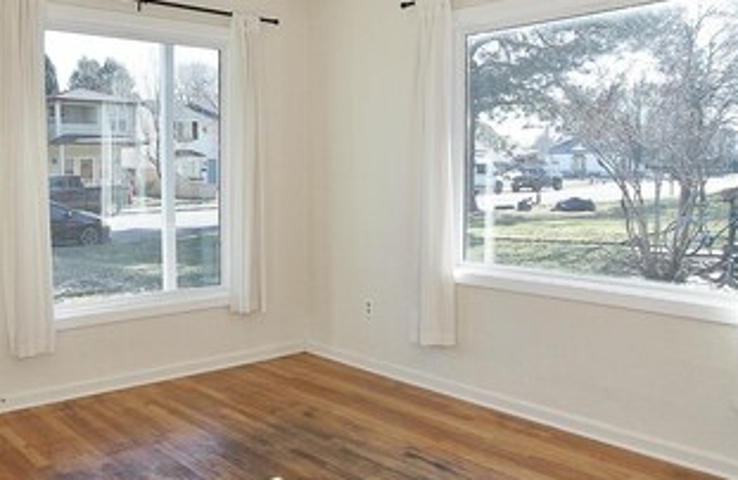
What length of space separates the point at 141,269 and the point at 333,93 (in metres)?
1.82

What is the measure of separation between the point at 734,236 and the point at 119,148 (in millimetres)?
3309

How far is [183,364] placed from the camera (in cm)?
463

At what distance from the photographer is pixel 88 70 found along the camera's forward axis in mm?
4061

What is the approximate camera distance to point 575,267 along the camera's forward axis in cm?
404

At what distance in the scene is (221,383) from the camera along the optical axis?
14.7 ft

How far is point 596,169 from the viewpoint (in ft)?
12.8

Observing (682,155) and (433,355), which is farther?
(433,355)

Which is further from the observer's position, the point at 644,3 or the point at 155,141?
the point at 155,141

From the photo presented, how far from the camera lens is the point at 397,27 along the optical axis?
458cm

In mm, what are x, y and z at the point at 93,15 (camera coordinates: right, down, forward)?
(-1621, -1319, 3948)

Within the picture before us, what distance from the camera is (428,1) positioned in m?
4.27

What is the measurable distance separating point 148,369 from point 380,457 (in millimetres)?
1782

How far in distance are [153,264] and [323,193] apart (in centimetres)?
136

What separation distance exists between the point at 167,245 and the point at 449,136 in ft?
6.35

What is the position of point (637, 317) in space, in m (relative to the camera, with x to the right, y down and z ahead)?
(1.27, 0.37, 3.73)

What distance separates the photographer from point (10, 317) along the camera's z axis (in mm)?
3680

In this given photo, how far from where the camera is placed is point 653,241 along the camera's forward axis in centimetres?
373

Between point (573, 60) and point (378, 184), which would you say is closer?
point (573, 60)

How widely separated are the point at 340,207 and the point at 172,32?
1.67m

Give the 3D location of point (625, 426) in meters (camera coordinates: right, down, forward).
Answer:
(1.23, 0.91, 3.79)
